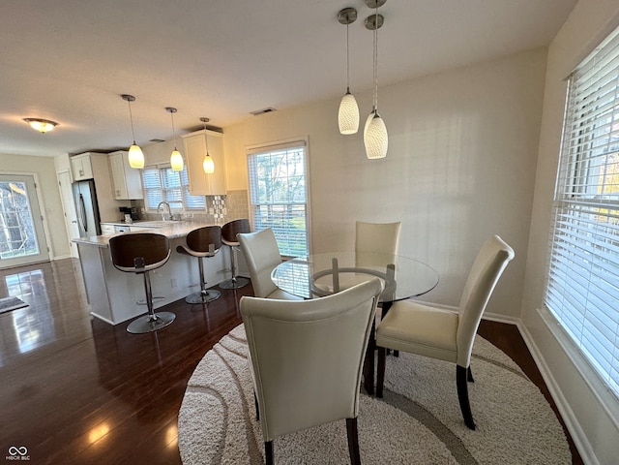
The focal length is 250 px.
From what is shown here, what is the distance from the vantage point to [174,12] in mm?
1528

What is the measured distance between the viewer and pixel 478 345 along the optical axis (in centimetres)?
213

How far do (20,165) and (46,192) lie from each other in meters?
0.66

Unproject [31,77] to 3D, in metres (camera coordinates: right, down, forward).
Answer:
(-2.45, -1.36, 2.22)

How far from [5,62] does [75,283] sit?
3388 millimetres

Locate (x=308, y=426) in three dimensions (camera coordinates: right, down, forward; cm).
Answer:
(-1, 81, 106)

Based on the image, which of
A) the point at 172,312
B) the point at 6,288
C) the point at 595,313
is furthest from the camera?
the point at 6,288

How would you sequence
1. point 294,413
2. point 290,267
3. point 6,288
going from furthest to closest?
point 6,288 → point 290,267 → point 294,413

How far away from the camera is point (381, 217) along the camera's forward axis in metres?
2.90

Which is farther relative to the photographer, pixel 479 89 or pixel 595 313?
pixel 479 89

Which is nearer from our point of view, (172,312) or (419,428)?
(419,428)

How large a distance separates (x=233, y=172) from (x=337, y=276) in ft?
9.13

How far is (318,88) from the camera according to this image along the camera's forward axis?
107 inches

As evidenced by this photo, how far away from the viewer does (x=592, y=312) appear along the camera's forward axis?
1.32 metres

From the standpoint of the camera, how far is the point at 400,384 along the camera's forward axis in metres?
1.75

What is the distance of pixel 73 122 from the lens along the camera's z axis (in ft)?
11.4

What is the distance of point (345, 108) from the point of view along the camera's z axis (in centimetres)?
157

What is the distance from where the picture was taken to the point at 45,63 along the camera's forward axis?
6.57 feet

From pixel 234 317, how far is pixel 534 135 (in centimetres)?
336

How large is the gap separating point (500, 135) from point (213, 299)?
3611 mm

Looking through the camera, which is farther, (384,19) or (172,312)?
(172,312)

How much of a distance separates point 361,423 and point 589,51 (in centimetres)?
247

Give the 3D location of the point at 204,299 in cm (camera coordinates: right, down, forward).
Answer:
(-136, 87, 326)
